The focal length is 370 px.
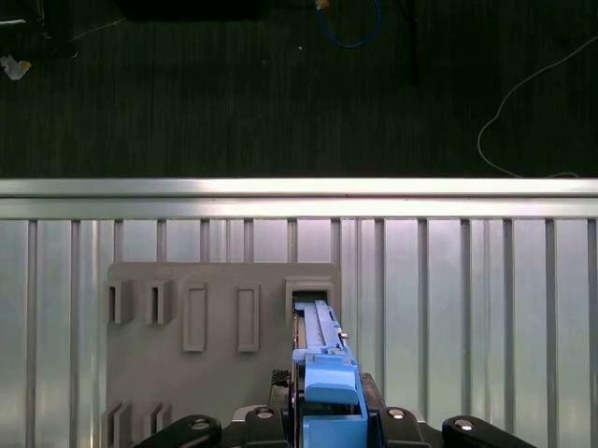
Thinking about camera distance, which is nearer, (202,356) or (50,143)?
(202,356)

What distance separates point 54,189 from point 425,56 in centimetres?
117.1

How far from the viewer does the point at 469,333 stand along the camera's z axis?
1.113 ft

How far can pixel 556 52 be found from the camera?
3.898ft

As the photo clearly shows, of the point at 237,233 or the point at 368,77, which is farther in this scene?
the point at 368,77

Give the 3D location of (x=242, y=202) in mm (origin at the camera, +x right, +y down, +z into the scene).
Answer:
(-52, -24, 337)

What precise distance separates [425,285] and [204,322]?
202 millimetres

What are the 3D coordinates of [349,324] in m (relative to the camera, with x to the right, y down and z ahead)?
(0.046, 0.087, 0.337)

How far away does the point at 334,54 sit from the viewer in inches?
46.10

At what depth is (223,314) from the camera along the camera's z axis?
1.063 ft

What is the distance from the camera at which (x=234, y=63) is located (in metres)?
1.170

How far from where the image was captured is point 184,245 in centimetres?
33.6

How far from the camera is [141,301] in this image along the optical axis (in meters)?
0.322

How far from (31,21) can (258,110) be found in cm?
68.6

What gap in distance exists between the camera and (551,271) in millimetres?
341

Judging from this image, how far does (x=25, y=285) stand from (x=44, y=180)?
0.318ft

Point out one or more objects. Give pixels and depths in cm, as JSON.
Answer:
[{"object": "fixture plate", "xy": [220, 374], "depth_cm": 32.4}, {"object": "disk", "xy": [326, 374], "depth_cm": 12.7}]
